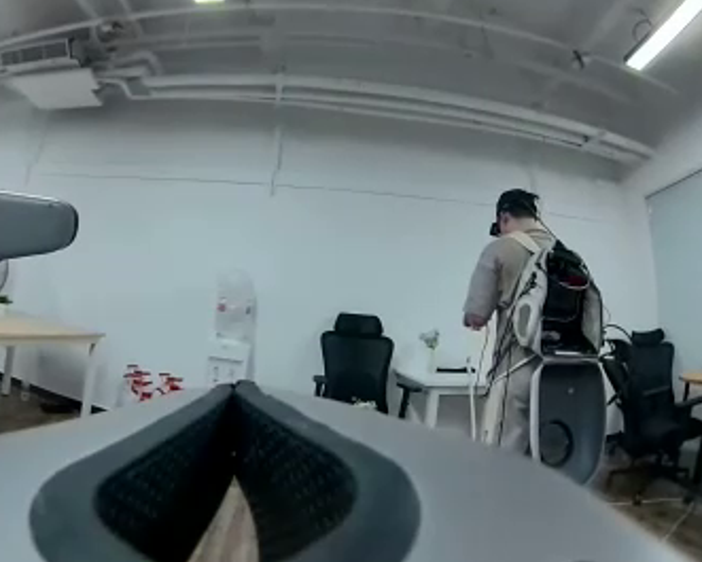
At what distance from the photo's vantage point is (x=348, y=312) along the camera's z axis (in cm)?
251.2

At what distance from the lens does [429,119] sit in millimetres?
2522

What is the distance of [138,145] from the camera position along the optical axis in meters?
2.310

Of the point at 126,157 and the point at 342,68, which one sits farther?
the point at 342,68

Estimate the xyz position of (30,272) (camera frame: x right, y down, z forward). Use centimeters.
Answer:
(-278.7, 3.7, 193.6)

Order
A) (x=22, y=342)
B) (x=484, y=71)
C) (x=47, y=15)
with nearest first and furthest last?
(x=22, y=342)
(x=47, y=15)
(x=484, y=71)

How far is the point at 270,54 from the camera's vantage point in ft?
8.050

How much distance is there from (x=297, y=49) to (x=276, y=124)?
0.777m

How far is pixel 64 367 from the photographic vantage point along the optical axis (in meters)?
1.974

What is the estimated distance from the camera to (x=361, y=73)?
2660mm

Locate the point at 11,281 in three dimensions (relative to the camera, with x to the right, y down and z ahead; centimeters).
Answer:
(-301.2, 13.5, 187.3)

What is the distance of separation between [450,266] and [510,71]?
7.237 ft

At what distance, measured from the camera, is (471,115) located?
249.9 centimetres

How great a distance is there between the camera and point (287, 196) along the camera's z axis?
8.309 feet

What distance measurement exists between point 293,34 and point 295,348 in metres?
2.497

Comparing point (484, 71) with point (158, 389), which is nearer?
point (158, 389)

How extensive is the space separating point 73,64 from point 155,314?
227.2cm

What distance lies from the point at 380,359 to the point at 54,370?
2.666 meters

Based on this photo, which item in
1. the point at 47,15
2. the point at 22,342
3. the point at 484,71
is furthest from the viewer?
the point at 484,71

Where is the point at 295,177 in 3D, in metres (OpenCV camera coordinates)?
(-0.430, -0.862, 2.574)

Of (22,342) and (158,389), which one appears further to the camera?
(158,389)

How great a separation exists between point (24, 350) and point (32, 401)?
0.502 metres

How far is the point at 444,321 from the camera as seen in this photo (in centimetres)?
267.2
